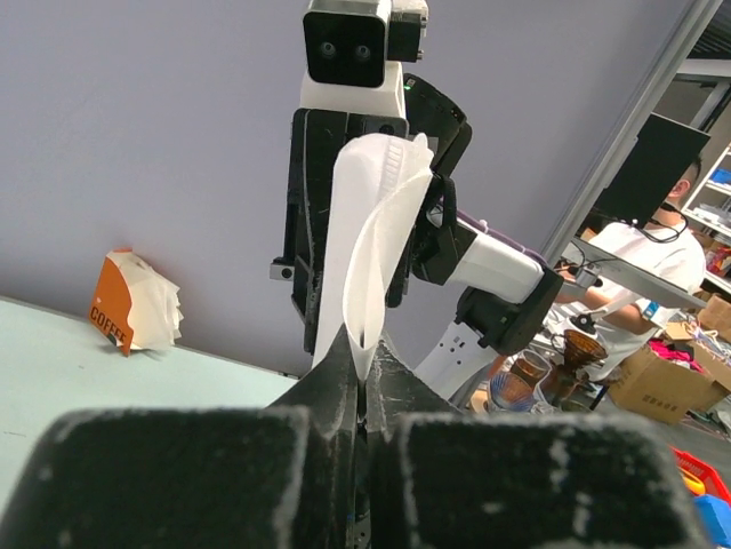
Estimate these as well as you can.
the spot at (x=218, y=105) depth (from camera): 70.1 centimeters
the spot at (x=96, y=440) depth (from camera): 3.3 centimeters
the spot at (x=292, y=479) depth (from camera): 3.6 centimeters
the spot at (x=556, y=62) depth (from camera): 70.2 centimeters
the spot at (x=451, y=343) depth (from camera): 57.8 centimeters
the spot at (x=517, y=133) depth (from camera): 74.9 centimeters
